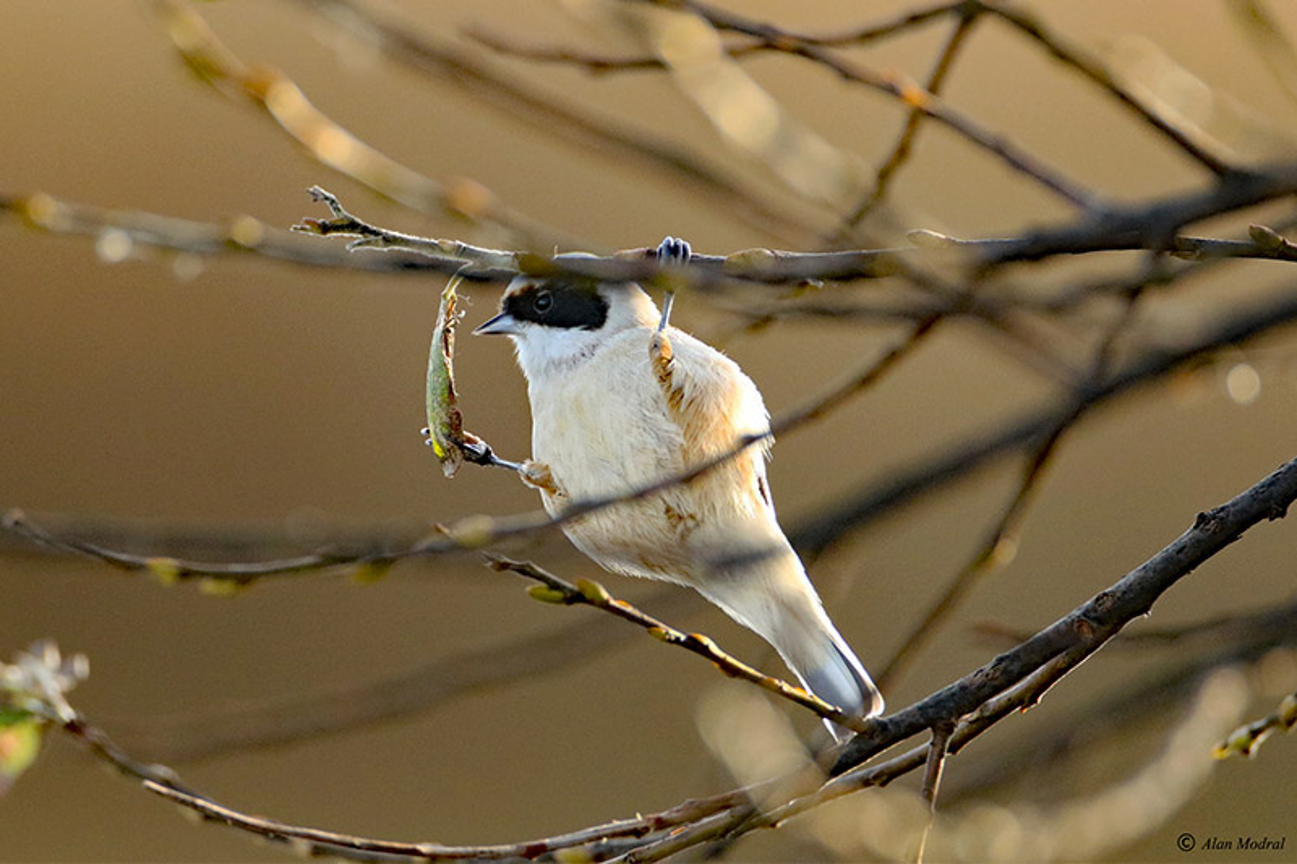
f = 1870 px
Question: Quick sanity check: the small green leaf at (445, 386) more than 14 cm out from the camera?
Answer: Yes.

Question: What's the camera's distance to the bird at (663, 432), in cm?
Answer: 38.3

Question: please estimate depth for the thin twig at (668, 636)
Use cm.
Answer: 29.2

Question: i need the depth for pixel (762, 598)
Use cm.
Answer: 40.6

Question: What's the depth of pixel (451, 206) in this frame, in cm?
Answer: 28.7

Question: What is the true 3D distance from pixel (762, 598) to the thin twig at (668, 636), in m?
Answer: 0.117

